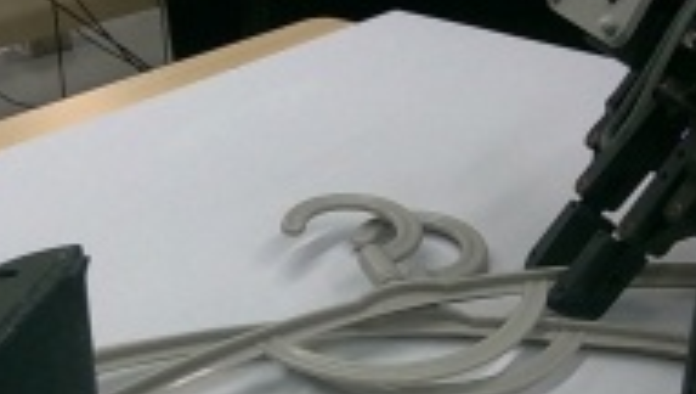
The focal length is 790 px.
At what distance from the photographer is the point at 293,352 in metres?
0.30

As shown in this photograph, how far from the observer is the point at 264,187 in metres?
0.44

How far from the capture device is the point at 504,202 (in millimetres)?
429

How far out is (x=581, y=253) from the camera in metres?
0.31

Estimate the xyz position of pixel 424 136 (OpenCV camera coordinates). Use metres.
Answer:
(0.048, -0.037, 0.502)

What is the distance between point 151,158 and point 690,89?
0.31 m

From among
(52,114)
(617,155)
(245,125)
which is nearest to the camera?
(617,155)

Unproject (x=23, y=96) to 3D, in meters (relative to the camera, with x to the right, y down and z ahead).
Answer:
(-0.859, -0.264, 2.080)

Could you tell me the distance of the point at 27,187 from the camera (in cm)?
44.3

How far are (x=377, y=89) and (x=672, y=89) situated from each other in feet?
1.01

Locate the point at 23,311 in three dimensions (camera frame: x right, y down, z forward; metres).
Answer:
(-0.033, 0.012, 0.079)

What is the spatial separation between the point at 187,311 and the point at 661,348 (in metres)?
0.20

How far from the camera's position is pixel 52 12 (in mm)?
1718

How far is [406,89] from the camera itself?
578 millimetres

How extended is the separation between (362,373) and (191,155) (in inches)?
9.18

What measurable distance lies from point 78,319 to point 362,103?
1.533 feet

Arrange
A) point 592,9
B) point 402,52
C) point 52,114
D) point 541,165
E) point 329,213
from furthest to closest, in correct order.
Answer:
point 402,52 → point 52,114 → point 541,165 → point 329,213 → point 592,9

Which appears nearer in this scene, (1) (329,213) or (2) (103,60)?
(1) (329,213)

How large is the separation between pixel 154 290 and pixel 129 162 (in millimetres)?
139

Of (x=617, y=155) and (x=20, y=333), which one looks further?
(x=617, y=155)

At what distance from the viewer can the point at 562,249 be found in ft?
1.09

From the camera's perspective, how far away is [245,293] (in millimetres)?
353

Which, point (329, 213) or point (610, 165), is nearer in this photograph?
point (610, 165)
